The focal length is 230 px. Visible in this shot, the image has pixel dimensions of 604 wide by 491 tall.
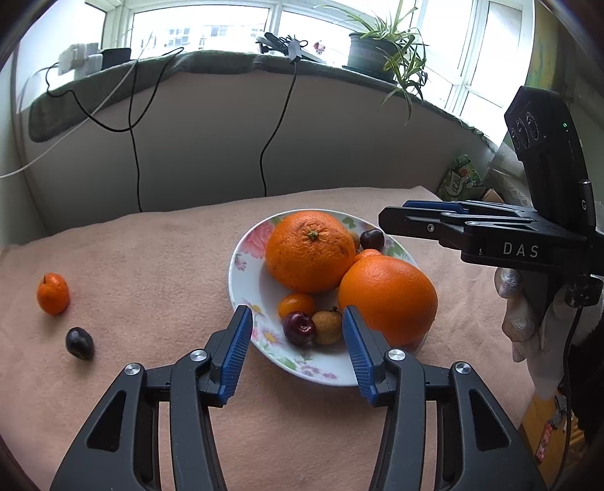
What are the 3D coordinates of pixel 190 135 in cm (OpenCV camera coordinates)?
(-17.2, -18.7, 31.3)

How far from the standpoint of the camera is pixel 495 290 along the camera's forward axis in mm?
252

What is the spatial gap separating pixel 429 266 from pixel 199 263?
270mm

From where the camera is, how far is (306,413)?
0.133 metres

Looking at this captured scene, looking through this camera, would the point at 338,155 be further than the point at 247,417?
Yes

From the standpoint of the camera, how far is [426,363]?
16.8 centimetres

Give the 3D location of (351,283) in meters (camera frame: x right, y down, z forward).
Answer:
(0.037, 0.022, 0.154)

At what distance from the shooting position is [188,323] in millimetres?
164

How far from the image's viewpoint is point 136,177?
12.32 inches

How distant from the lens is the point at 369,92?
383 millimetres

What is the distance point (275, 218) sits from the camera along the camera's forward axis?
22.7cm

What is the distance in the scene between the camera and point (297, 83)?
0.324 m

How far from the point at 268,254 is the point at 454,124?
0.743 meters

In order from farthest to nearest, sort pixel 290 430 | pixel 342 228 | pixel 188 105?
pixel 188 105 > pixel 342 228 > pixel 290 430

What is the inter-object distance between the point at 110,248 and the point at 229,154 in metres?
0.256

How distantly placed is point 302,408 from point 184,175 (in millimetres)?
384

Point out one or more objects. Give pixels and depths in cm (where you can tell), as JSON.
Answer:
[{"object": "loose tangerine", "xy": [53, 294]}, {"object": "pink-covered worktop", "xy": [151, 246], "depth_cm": 21.0}]

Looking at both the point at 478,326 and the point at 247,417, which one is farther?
the point at 478,326
